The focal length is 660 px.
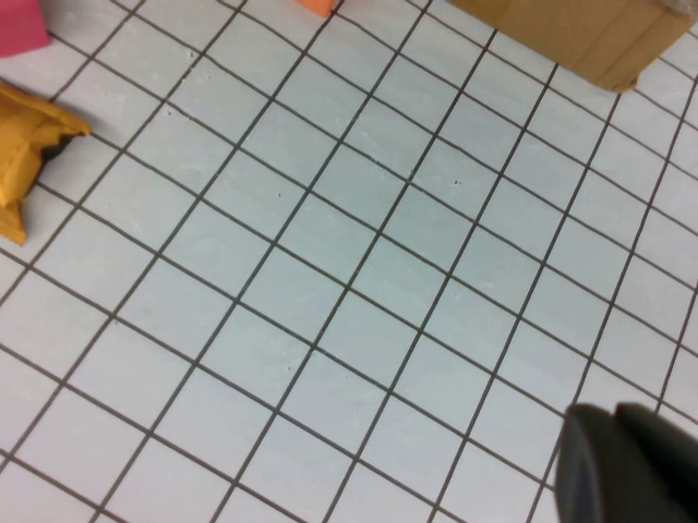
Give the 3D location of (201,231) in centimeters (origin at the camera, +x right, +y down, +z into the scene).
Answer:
(-7.8, -2.4, 35.6)

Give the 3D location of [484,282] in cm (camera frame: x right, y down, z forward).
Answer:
(8.0, 0.4, 38.6)

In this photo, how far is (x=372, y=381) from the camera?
353mm

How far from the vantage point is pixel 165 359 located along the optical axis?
13.06 inches

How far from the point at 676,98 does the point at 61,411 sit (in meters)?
0.437

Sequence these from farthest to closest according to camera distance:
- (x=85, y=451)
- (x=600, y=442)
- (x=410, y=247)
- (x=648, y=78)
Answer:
1. (x=648, y=78)
2. (x=410, y=247)
3. (x=85, y=451)
4. (x=600, y=442)

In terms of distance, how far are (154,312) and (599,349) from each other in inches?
9.93

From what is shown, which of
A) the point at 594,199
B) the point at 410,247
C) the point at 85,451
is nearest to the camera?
the point at 85,451

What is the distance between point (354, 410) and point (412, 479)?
0.151 ft

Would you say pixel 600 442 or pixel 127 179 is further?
pixel 127 179

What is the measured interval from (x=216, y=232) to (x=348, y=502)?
0.514 feet

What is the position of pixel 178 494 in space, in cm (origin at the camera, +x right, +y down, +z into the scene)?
(-8.0, 10.3, 31.5)

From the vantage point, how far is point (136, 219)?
0.350m

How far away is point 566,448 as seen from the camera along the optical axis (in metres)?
0.114

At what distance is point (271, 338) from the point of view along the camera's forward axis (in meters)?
0.347

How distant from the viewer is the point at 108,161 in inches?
14.03

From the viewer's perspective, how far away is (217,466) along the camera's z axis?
1.057ft

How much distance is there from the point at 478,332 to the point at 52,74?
0.275m

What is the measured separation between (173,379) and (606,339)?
0.248 metres

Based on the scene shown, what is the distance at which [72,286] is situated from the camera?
33.3 centimetres

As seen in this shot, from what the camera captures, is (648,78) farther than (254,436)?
Yes

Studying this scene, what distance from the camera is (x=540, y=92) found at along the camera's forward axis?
43.9 centimetres

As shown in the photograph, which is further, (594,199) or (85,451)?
(594,199)
